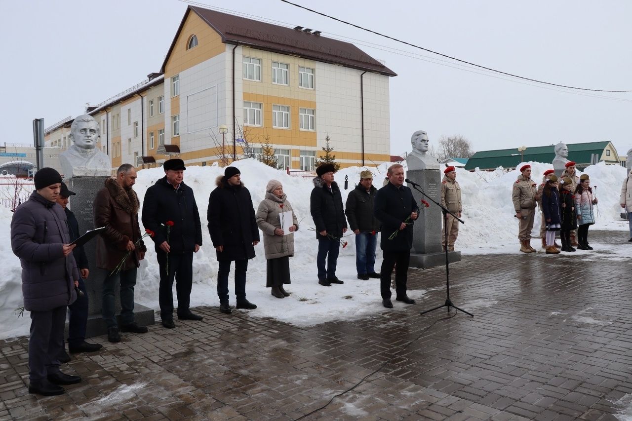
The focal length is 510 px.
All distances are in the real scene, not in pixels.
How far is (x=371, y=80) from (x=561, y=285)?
108 ft

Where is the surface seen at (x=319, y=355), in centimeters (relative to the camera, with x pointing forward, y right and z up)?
(541, 3, -154)

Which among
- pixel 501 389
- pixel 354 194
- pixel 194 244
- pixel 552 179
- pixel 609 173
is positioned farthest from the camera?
pixel 609 173

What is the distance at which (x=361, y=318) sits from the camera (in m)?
6.95

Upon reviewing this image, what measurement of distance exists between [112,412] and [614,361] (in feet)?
15.3

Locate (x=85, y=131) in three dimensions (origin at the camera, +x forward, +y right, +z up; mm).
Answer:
(6664, -3013, 1031)

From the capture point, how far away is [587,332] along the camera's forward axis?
19.7 feet

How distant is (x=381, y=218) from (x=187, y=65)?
3187 cm

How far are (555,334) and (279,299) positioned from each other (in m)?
4.07

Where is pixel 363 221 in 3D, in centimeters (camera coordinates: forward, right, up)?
(1016, 94, -22)

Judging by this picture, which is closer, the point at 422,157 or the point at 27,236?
the point at 27,236

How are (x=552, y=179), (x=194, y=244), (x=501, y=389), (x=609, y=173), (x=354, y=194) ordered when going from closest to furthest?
(x=501, y=389) → (x=194, y=244) → (x=354, y=194) → (x=552, y=179) → (x=609, y=173)

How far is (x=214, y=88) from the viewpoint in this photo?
33219mm

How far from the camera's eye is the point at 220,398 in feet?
14.2

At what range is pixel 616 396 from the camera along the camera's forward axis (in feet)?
13.8

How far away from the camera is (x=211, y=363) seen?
5223 mm

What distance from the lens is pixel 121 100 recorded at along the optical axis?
4753 cm

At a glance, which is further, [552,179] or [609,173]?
[609,173]

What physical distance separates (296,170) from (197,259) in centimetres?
2327

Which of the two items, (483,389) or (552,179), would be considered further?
(552,179)

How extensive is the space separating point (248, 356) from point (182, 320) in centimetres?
195

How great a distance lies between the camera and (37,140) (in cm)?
931

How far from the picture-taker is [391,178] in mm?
7773
